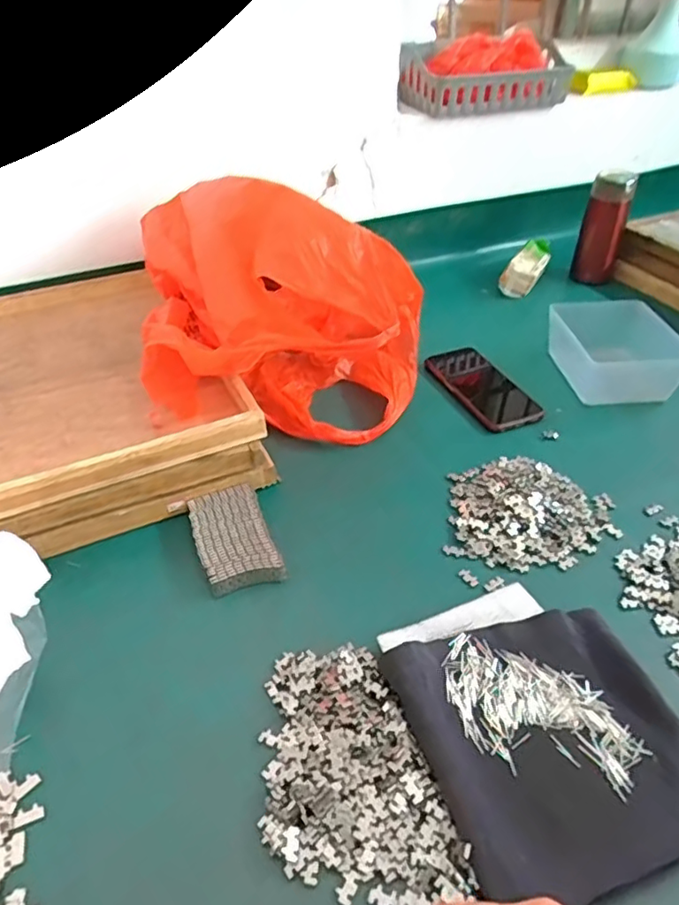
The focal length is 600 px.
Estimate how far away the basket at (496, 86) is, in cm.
95.6
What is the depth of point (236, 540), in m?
0.542
